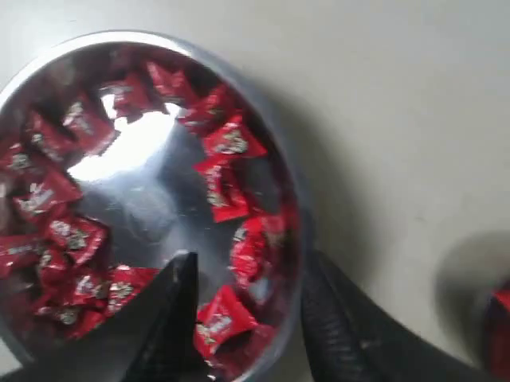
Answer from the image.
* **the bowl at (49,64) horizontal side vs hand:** left
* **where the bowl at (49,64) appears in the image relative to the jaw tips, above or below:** above
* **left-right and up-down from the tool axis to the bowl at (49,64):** left 0.125 m, up 0.050 m
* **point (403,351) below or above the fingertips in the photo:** below
